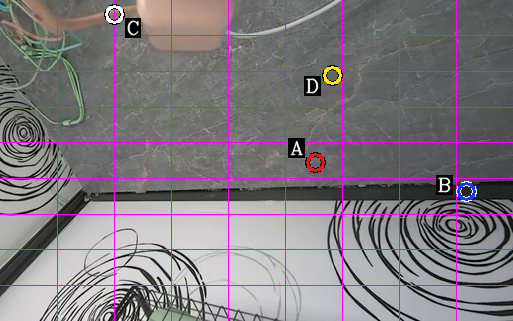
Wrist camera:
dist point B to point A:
7 in
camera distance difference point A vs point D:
3 in
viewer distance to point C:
17 in
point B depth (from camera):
19 in
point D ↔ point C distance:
12 in
